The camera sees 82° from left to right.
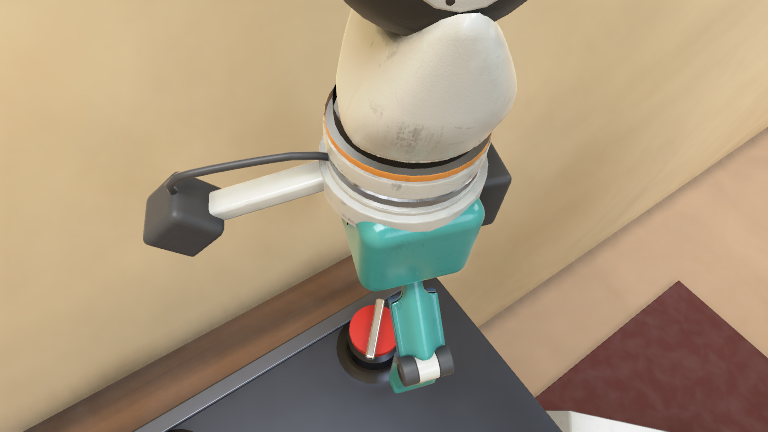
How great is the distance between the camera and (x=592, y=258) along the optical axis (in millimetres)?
1432

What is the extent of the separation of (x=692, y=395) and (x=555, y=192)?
0.85 metres

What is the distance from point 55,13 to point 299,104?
13.6cm

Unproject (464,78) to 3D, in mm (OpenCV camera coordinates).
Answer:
(20, -34, 110)

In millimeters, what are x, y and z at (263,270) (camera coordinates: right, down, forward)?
(-111, 50, 410)

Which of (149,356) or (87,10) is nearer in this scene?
(87,10)

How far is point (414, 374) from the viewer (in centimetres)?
21.3

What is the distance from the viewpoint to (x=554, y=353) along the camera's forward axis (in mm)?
1241

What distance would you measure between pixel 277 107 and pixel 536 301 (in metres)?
1.22

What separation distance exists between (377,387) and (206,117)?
0.25 meters

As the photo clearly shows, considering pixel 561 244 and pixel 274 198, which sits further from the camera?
pixel 561 244

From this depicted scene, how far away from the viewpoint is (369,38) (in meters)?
0.13

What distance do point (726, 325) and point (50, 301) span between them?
161.8cm

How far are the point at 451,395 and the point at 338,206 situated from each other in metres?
0.26

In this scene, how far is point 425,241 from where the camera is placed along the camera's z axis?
17.2cm

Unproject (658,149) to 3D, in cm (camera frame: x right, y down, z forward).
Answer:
(61.2, -14.8, 99.1)

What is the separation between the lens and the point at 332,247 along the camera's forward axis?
45.4 centimetres

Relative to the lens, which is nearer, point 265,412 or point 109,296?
point 109,296

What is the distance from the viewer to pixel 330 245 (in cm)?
44.9

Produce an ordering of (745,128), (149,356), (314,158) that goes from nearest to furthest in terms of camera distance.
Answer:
1. (314,158)
2. (149,356)
3. (745,128)

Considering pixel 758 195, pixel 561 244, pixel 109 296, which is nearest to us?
pixel 109 296

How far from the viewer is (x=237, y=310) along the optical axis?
17.10 inches

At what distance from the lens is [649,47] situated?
1.830 ft
